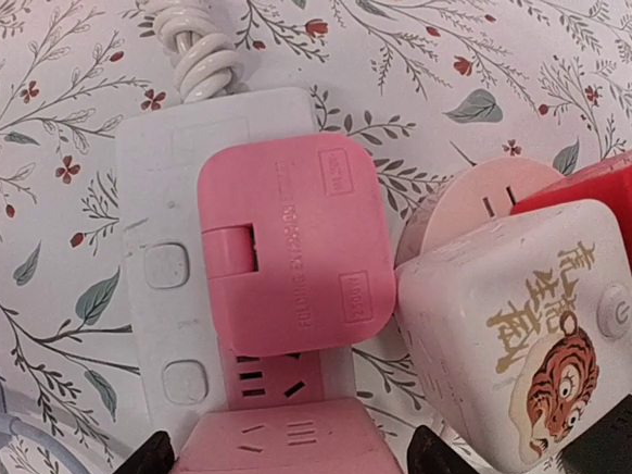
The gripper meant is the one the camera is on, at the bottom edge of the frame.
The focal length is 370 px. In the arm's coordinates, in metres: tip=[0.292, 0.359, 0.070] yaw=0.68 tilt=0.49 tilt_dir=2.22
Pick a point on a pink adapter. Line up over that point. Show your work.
Pink adapter: at (300, 261)
Where the gripper would land: (290, 450)
Offset right in the image ≈ 0.004 m
Offset up in the image ≈ 0.052 m
Image right, in the arm's axes = (cos(yaw), sin(yaw)) = (cos(0.68), sin(0.68)) = (0.778, 0.629)
Image up, in the arm's axes = (-sin(yaw), cos(yaw)) = (-0.629, 0.778)
Move = offset right * image right + offset up * image up = 0.004 * (0.778, 0.629) + 0.052 * (-0.629, 0.778) = (-0.030, 0.043) m
Goal = tip + move = (0.292, 0.359) + (-0.030, 0.043) = (0.262, 0.402) m
Distance to move = sqrt((-0.030)^2 + 0.043^2) = 0.052 m
Lined up to begin with (within 0.02 m)? 0.052 >= 0.02, so no
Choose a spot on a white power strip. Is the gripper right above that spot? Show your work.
White power strip: at (165, 146)
Where the gripper would land: (290, 450)
Offset right in the image ≈ -0.043 m
Offset up in the image ≈ 0.096 m
Image right, in the arm's axes = (cos(yaw), sin(yaw)) = (cos(0.68), sin(0.68)) = (0.778, 0.629)
Image up, in the arm's axes = (-sin(yaw), cos(yaw)) = (-0.629, 0.778)
Move = offset right * image right + offset up * image up = -0.043 * (0.778, 0.629) + 0.096 * (-0.629, 0.778) = (-0.094, 0.048) m
Goal = tip + move = (0.292, 0.359) + (-0.094, 0.048) = (0.198, 0.407) m
Distance to move = sqrt((-0.094)^2 + 0.048^2) = 0.106 m
Lined up (within 0.02 m)? 0.106 >= 0.02, so no
